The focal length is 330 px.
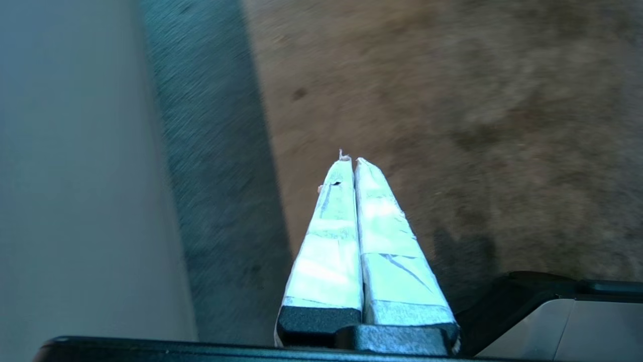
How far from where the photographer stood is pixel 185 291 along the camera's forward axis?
1.393ft

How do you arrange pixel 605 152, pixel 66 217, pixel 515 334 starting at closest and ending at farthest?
pixel 66 217 < pixel 515 334 < pixel 605 152

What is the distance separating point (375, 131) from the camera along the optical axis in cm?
58.3

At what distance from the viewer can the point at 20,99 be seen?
0.216m

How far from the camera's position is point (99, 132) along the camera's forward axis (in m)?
0.295

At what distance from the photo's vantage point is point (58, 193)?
0.235m

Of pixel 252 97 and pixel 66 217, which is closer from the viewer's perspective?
pixel 66 217

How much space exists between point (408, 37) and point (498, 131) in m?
0.234

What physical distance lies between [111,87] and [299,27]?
369mm

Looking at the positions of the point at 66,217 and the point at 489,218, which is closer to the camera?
the point at 66,217

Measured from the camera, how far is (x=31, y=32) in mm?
238

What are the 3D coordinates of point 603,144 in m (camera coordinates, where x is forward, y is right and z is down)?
(0.572, 0.499, -0.079)

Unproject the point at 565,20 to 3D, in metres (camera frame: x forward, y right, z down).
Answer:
(0.580, 0.439, -0.304)

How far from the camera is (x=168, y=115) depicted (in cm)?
59.3

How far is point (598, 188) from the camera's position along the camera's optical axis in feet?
1.872

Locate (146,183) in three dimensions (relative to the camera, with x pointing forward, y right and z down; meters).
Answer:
(0.362, -0.197, -0.006)

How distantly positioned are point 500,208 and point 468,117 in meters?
0.171

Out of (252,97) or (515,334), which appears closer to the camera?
(515,334)

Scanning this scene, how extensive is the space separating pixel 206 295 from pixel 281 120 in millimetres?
341

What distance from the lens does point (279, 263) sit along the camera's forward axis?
58.2 centimetres

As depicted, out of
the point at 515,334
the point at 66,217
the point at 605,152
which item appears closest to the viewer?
the point at 66,217

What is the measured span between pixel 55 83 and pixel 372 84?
46.0cm

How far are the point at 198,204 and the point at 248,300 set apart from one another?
19.4 centimetres
